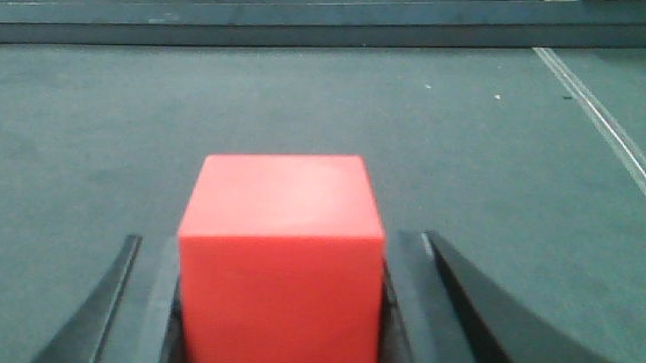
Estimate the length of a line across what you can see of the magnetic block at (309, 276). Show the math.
True size ≈ 3.3 cm
Opposite edges: (180, 273), (384, 278)
Size in the image = √((384 - 180)² + (278 - 273)²) = 204 px
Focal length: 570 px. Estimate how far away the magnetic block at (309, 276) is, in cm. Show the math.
Depth = focal length · true size / size in the image = 570 · 3.3 / 204 = 9.2 cm
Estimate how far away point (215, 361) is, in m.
0.100
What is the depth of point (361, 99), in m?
0.795
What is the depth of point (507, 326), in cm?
8.0
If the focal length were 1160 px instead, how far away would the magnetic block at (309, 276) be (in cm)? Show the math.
Depth = focal length · true size / size in the image = 1160 · 3.3 / 204 = 18.8 cm
